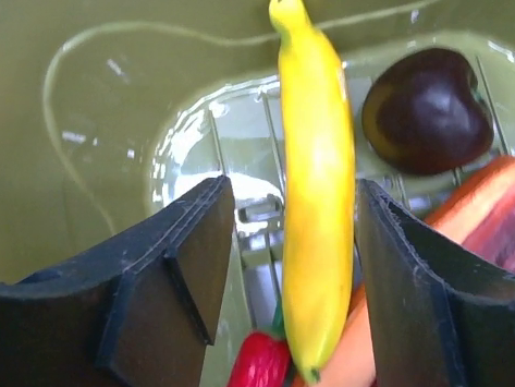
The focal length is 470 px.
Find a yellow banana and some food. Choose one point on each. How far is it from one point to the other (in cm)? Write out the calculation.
Yellow banana: pixel (313, 84), depth ~ 22.5 cm
Food: pixel (428, 129), depth ~ 21.6 cm
Gap in the image plane ~ 5.7 cm
Depth gap = 22.5 - 21.6 = 0.9 cm
Distance = sqrt(gap in the image plane**2 + depth gap**2) = sqrt(5.7**2 + 0.9**2) = 5.8 cm
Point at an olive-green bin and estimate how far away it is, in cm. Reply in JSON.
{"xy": [92, 87], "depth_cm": 19.4}
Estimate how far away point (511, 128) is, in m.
0.272
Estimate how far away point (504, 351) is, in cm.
4.1
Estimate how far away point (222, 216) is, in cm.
13.1
